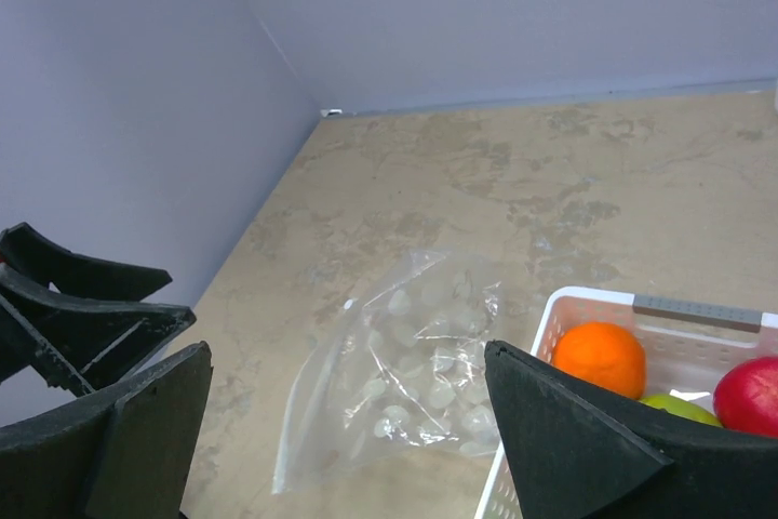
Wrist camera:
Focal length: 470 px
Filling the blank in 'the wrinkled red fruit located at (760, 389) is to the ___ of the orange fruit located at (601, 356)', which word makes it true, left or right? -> right
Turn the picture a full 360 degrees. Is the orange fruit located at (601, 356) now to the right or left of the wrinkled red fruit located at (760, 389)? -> left
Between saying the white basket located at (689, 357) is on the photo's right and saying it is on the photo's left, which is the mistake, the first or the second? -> the second
